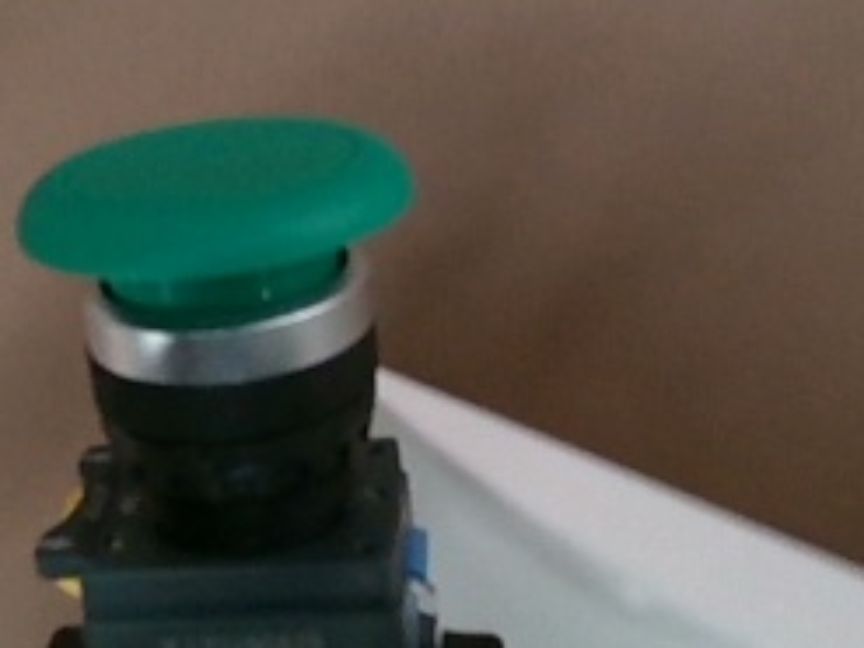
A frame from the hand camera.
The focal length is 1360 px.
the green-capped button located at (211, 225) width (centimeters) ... 3.7
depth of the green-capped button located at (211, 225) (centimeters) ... 12.5
